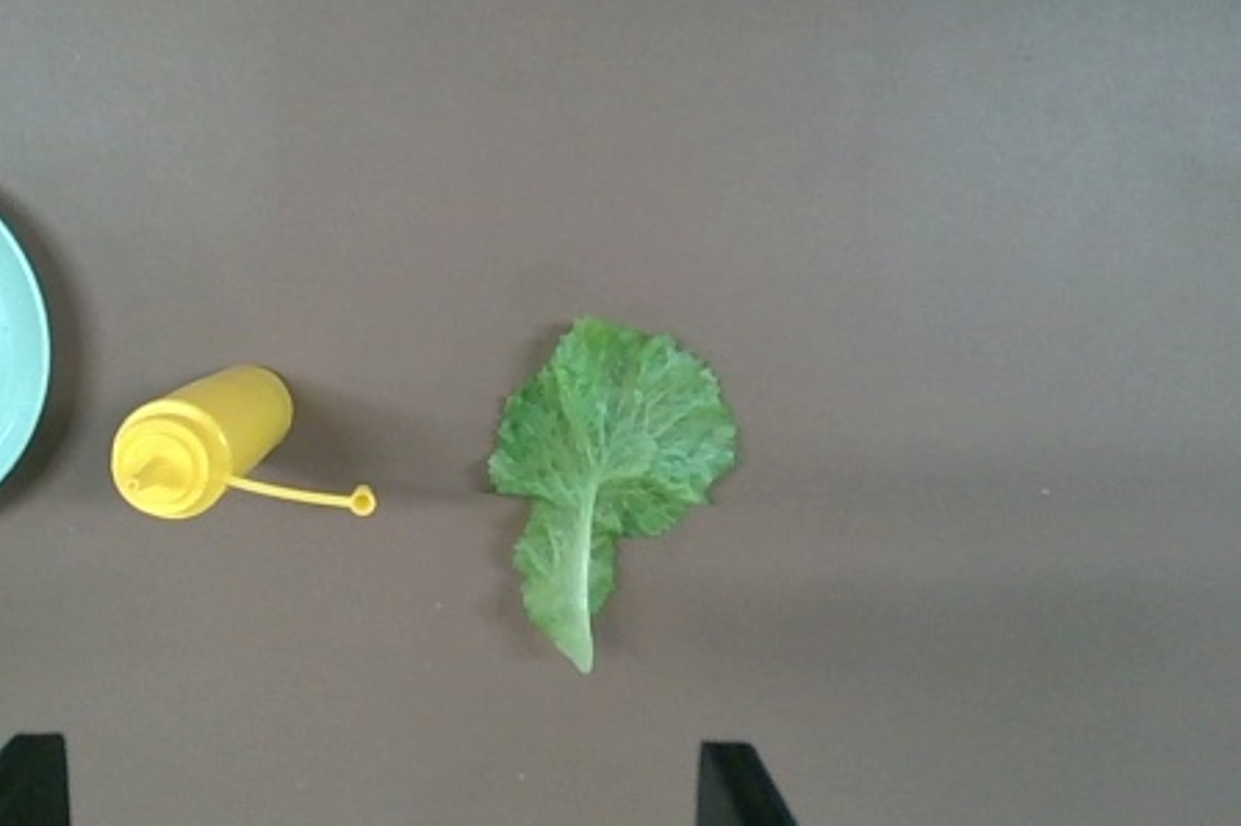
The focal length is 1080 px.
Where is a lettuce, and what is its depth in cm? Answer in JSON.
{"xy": [602, 455], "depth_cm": 53.7}
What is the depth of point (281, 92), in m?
0.540
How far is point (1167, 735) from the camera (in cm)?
57.2
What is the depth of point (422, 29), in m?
0.534
